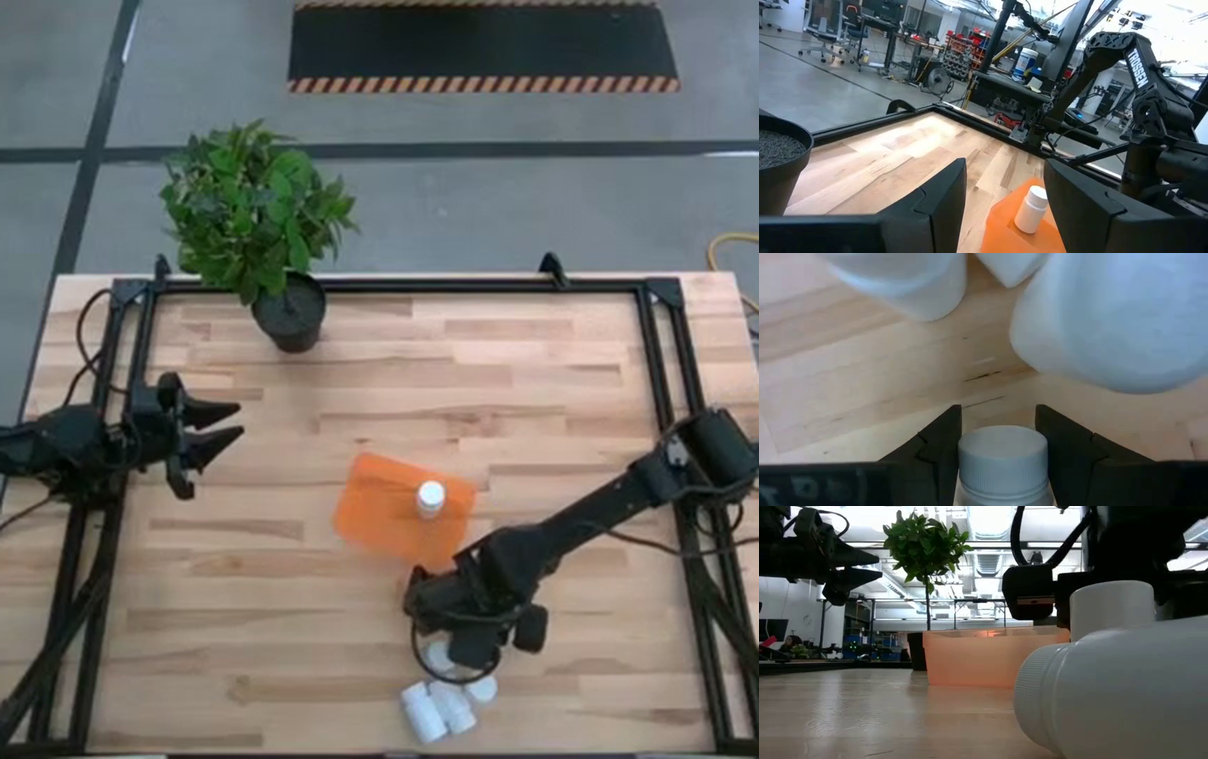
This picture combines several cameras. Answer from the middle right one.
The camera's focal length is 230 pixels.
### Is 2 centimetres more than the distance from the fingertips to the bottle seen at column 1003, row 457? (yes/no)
no

